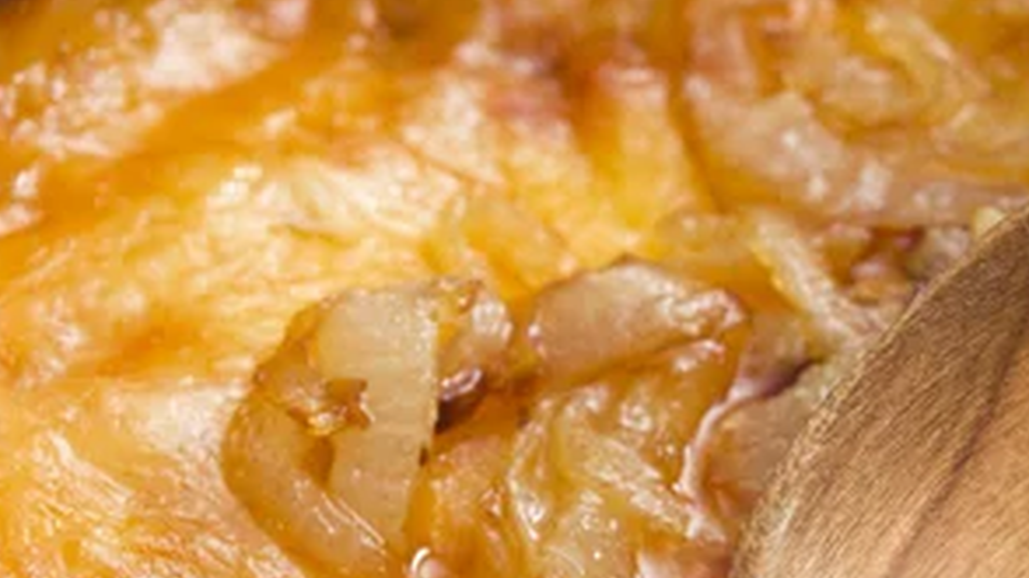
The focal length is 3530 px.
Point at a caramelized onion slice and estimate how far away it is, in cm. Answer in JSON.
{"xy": [355, 422], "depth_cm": 28.7}
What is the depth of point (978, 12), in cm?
33.7
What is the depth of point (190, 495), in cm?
28.6
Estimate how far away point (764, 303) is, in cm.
31.1
